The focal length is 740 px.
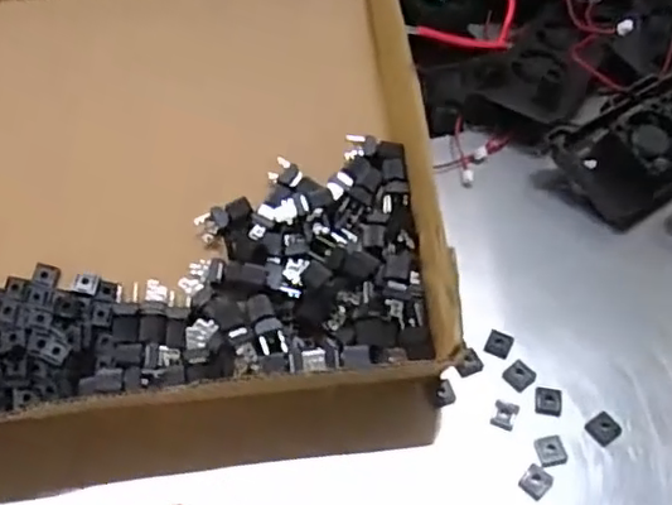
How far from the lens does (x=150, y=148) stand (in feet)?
1.909

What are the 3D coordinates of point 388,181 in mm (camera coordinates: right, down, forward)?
(30, -41, 424)

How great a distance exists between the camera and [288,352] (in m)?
0.372

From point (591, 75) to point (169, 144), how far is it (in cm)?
31.7

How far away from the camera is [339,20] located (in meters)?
0.513

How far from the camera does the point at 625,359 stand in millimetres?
402

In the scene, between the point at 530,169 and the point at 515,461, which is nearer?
the point at 515,461

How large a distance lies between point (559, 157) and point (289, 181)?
18.0 centimetres

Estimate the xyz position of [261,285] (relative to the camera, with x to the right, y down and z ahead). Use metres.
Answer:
(-0.039, 0.018, 0.389)

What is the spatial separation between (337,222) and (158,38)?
22.9 cm

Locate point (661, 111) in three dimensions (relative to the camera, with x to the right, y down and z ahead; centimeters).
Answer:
(20.6, -8.9, 48.0)

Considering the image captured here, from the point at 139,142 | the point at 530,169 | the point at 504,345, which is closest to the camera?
the point at 504,345

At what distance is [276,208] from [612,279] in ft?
0.642

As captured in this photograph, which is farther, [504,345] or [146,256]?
[146,256]

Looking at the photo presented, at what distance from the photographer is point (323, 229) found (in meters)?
0.400

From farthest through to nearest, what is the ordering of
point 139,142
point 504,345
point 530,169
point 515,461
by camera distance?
1. point 139,142
2. point 530,169
3. point 504,345
4. point 515,461

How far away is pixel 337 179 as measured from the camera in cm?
42.6

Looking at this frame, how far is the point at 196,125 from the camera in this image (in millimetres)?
581

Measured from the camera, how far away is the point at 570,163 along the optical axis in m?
0.478

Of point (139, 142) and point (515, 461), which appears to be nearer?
point (515, 461)

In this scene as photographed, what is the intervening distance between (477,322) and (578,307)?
0.057 meters

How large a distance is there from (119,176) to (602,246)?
362 millimetres

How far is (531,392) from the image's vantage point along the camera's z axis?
39.0 centimetres
